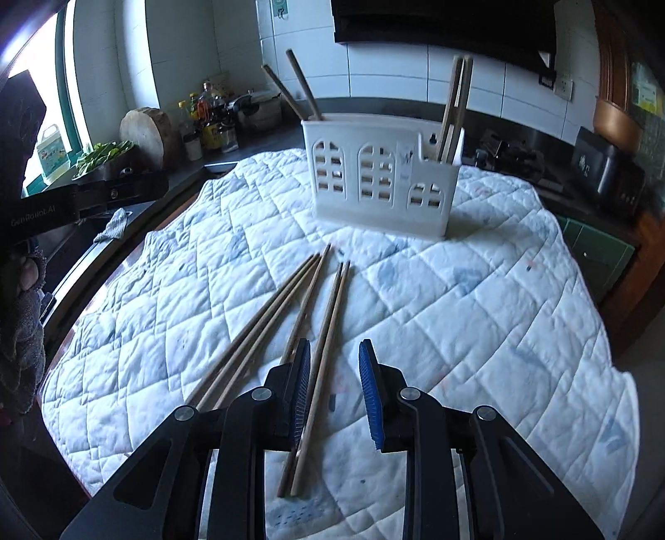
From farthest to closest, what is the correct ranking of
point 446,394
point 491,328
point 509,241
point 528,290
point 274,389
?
point 509,241
point 528,290
point 491,328
point 446,394
point 274,389

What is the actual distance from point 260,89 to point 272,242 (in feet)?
3.588

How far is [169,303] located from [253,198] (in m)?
0.253

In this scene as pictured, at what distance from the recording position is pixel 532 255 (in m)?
0.285

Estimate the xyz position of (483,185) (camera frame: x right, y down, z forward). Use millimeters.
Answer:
(311, -199, 431)

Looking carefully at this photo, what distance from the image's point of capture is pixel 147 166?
712 mm

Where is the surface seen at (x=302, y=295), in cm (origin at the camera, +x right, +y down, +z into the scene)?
(-3.0, 1.3, 26.4)

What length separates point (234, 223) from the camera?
0.385 metres

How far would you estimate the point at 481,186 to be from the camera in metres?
0.429

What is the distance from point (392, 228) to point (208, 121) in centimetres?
86.4

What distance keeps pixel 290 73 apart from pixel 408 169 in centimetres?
104.9

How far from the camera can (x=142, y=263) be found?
0.341 meters

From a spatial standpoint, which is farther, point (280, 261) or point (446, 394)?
point (280, 261)

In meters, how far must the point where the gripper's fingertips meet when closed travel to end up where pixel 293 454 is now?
0.097

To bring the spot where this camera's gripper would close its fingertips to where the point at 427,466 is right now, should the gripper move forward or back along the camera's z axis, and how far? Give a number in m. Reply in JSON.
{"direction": "back", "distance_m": 0.082}

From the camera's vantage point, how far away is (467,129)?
2.673 ft

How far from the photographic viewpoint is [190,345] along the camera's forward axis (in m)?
0.227

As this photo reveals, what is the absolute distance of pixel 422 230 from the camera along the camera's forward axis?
314 millimetres

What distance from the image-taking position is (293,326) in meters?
0.239

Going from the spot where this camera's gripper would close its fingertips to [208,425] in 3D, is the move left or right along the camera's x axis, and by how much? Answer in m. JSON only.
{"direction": "left", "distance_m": 0.041}

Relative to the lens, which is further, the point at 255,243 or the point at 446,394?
the point at 255,243

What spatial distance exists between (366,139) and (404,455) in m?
0.304

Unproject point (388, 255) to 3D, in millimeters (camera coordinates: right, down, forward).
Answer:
(69, -33, 303)

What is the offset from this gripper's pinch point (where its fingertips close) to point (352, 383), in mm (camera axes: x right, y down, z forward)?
(16, 45, 68)

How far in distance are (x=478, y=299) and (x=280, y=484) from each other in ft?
0.840

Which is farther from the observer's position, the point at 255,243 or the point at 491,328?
the point at 255,243

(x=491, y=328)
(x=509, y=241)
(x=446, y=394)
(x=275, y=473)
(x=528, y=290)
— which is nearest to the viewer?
(x=275, y=473)
